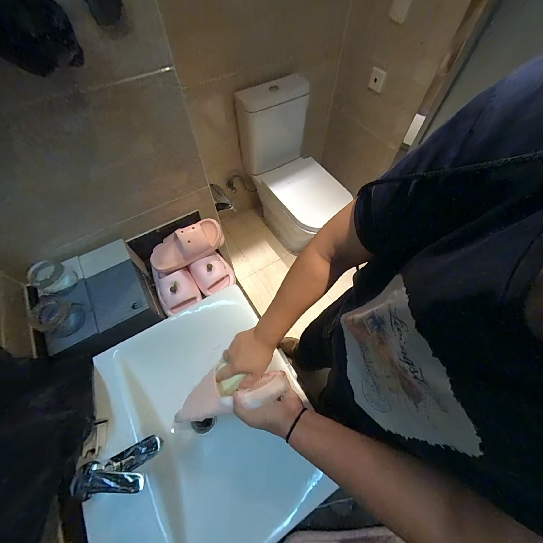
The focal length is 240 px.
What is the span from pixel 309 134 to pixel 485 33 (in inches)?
32.13

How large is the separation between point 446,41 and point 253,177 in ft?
3.054

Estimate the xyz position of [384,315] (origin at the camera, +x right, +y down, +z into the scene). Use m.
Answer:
(0.126, 0.049, 0.269)

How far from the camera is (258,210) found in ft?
5.223

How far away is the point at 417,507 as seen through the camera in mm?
263

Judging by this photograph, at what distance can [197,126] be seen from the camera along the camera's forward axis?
1.141 metres

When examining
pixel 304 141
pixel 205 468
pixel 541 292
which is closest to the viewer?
pixel 541 292

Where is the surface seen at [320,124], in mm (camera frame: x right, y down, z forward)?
(299, -890, 1457)

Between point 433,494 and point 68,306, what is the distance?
729mm

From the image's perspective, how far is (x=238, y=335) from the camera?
0.516 m

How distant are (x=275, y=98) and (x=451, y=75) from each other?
69.5 cm

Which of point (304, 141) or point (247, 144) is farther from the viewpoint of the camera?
point (304, 141)

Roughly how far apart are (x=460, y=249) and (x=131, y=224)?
755 millimetres

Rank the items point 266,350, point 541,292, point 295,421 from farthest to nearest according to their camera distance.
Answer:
point 266,350 → point 295,421 → point 541,292

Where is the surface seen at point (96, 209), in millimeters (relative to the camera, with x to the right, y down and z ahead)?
(-447, -158, 613)

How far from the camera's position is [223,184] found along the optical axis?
56.31 inches

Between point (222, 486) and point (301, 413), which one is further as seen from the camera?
point (222, 486)

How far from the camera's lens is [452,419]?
20.8 cm

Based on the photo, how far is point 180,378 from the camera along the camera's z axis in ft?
1.899

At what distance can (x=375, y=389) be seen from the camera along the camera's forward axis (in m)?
0.340

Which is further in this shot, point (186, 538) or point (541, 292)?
point (186, 538)

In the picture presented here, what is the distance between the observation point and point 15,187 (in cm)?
49.7

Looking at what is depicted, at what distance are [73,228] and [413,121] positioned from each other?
1.399 metres
